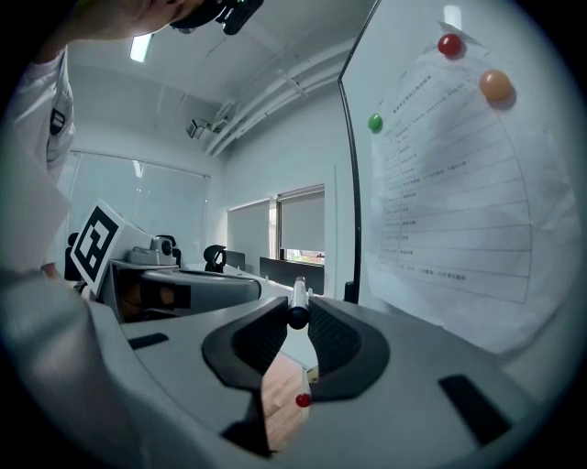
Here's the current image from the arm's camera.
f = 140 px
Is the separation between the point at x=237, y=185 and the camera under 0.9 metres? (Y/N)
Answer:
N
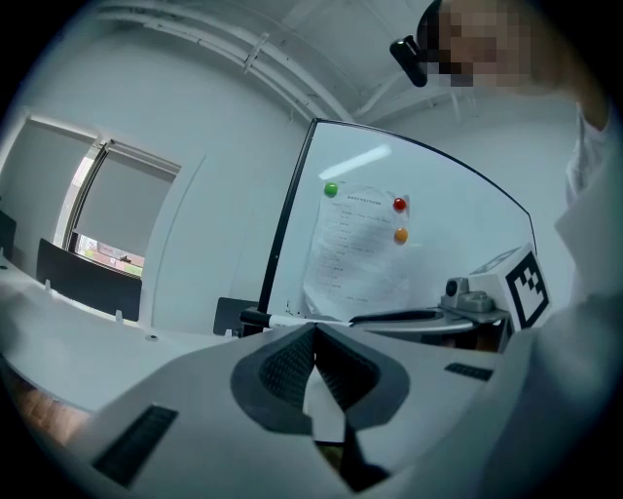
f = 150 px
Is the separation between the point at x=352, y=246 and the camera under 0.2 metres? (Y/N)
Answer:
N
